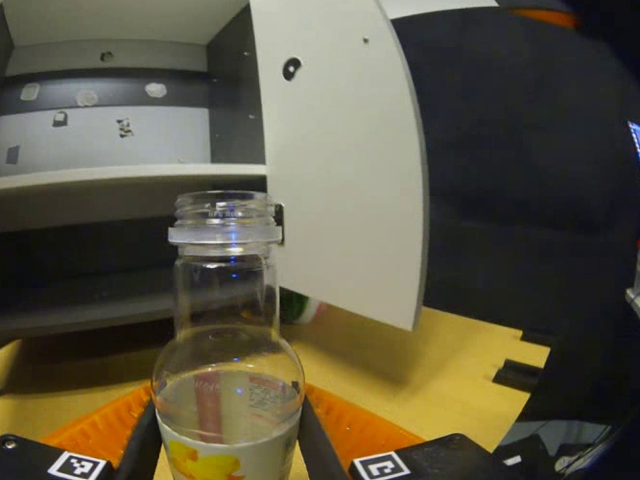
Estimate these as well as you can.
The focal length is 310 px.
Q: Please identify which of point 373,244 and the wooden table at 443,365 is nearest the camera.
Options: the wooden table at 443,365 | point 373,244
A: point 373,244
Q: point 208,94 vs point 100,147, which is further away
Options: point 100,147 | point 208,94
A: point 208,94
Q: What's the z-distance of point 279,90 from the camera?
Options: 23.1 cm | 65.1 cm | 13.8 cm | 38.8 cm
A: 38.8 cm
